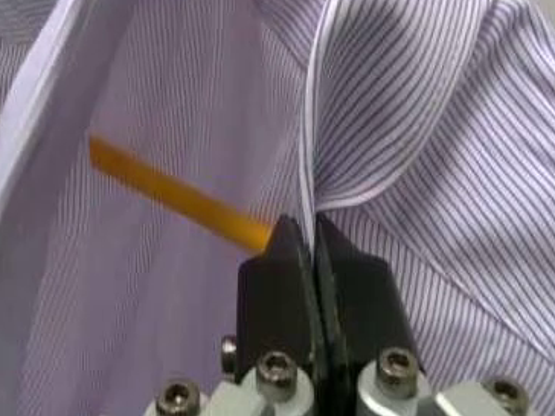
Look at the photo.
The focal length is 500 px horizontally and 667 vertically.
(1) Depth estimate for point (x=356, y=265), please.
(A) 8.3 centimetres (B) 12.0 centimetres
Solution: B
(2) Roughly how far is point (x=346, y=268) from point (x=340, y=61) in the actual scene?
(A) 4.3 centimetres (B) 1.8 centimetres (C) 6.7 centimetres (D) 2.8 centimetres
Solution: A
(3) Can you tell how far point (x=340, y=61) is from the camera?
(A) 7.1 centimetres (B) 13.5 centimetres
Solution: B
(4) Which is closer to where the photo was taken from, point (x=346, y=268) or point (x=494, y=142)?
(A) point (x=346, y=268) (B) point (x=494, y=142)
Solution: A
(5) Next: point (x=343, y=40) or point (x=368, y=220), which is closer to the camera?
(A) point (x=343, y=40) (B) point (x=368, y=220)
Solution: A
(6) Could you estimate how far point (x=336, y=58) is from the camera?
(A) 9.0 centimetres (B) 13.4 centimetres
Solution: B
